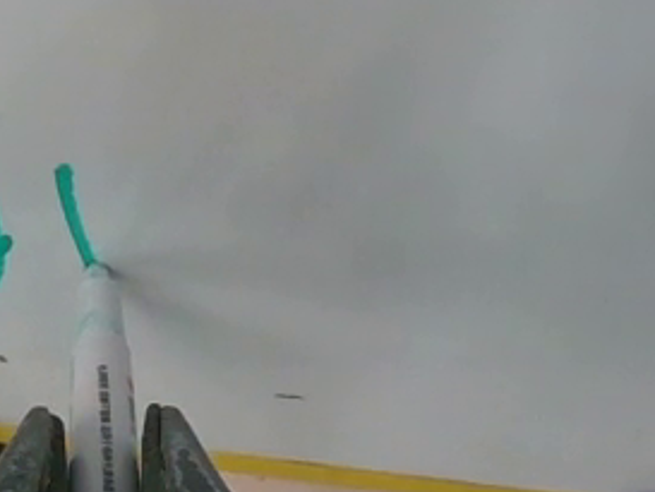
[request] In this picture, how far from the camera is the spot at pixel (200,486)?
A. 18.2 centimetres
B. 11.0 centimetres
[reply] B.
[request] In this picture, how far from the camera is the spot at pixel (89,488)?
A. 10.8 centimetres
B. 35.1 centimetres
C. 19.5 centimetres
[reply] A.
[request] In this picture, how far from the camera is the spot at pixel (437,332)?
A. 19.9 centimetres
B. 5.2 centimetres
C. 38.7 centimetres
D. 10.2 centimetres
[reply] A.
